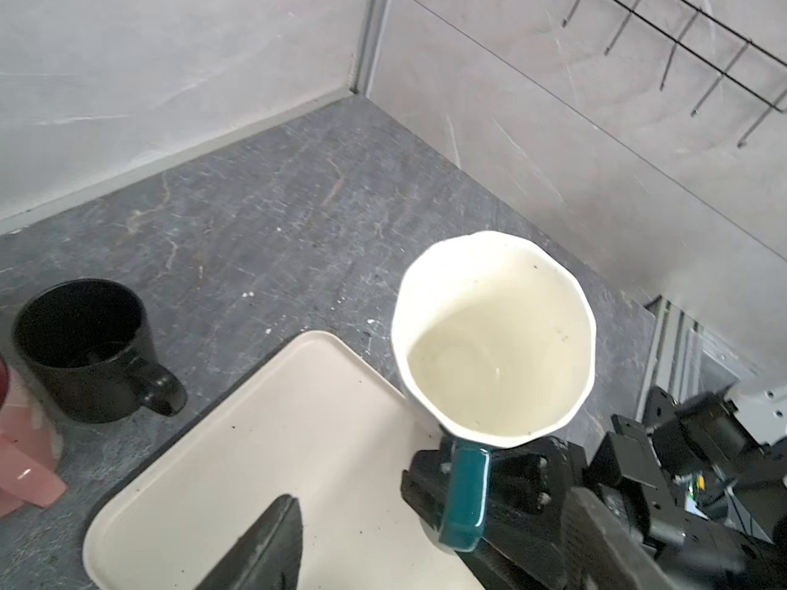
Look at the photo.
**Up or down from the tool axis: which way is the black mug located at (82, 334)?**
In the tool frame, the vertical direction toward the black mug located at (82, 334) is down.

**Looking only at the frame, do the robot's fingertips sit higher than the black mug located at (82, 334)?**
No.

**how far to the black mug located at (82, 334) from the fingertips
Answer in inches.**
The distance separating the black mug located at (82, 334) from the fingertips is 16.6 in.

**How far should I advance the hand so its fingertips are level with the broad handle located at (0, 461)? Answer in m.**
Looking down the gripper's axis, the fingertips are behind the broad handle located at (0, 461) by 0.116 m.

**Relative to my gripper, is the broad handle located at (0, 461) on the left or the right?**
Aligning the TCP with the broad handle located at (0, 461) requires a shift to the left.

